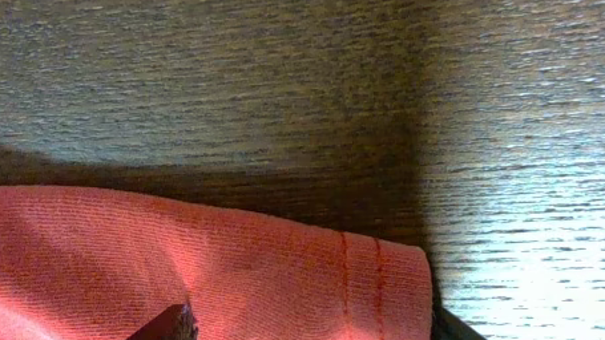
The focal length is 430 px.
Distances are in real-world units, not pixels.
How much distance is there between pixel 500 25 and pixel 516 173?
2.7 centimetres

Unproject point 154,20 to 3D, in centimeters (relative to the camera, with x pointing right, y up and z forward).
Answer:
(-2.9, 2.9, 8.4)

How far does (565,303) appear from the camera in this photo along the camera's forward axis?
89 mm

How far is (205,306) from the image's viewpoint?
3.75 inches

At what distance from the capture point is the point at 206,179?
0.310 feet

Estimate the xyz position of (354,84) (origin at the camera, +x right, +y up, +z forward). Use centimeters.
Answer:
(1.0, 1.6, 8.1)

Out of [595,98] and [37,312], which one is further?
[37,312]

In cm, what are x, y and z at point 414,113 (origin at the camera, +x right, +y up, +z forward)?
(2.1, 1.1, 8.1)

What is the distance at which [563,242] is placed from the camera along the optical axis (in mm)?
84

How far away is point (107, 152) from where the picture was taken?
97 millimetres

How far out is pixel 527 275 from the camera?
8.8 cm

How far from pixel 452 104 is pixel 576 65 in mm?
21

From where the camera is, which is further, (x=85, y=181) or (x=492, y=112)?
(x=85, y=181)

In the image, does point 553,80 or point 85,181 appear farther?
point 85,181

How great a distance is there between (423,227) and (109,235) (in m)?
0.069

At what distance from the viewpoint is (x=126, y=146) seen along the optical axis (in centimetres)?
9.5

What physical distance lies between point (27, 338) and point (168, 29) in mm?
88

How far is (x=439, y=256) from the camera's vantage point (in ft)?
0.297

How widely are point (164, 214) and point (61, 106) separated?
33 millimetres

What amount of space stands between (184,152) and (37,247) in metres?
0.044

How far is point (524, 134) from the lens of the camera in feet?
0.257
